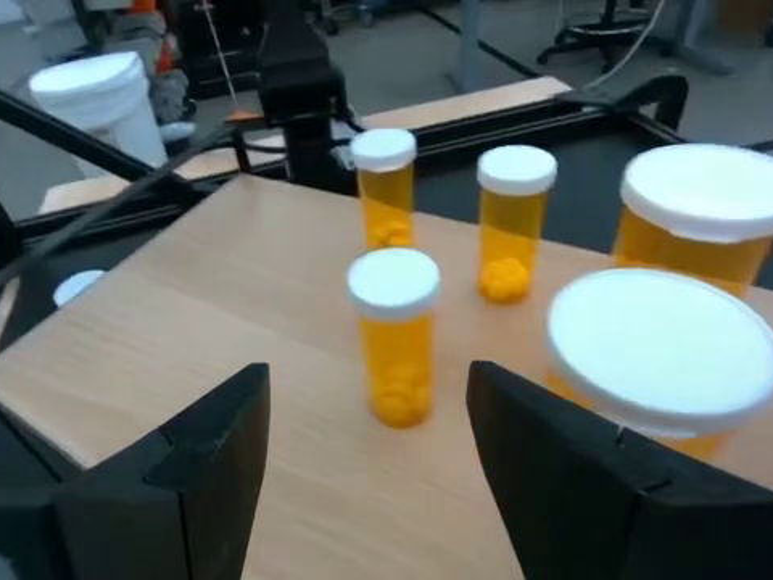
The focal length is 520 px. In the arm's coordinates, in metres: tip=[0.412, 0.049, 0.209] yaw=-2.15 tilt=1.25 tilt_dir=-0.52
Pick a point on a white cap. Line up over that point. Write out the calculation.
White cap: pixel (667, 355)
Where the gripper would land: (396, 539)
Gap right in the picture ≈ 0.063 m
Gap up in the picture ≈ 0.004 m
Picture right, in the arm's axes = (cos(yaw), sin(yaw)) = (cos(-2.15), sin(-2.15)) = (-0.547, -0.837)
Picture up, in the arm's axes = (-sin(yaw), cos(yaw)) = (0.837, -0.547)
Move = gap right × picture right + gap up × picture up = 0.063 × (-0.547, -0.837) + 0.004 × (0.837, -0.547) = (-0.031, -0.055) m
New position = tip + move = (0.412, 0.049) + (-0.031, -0.055) = (0.381, -0.006) m
Distance to move = √((-0.031)² + (-0.055)²) = 0.063 m
Lined up to begin with (within 0.02 m)? 0.063 ≥ 0.02, so no
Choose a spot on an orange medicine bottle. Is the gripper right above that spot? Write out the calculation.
Orange medicine bottle: pixel (396, 274)
Where the gripper would land: (396, 539)
Gap right in the picture ≈ 0.011 m
Gap up in the picture ≈ 0.048 m
Picture right, in the arm's axes = (cos(yaw), sin(yaw)) = (cos(-2.15), sin(-2.15)) = (-0.547, -0.837)
Picture up, in the arm's axes = (-sin(yaw), cos(yaw)) = (0.837, -0.547)
Move = gap right × picture right + gap up × picture up = 0.011 × (-0.547, -0.837) + 0.048 × (0.837, -0.547) = (0.034, -0.035) m
New position = tip + move = (0.412, 0.049) + (0.034, -0.035) = (0.446, 0.014) m
Distance to move = √(0.034² + (-0.035)²) = 0.049 m
Lined up (within 0.02 m)? 0.049 ≥ 0.02, so no
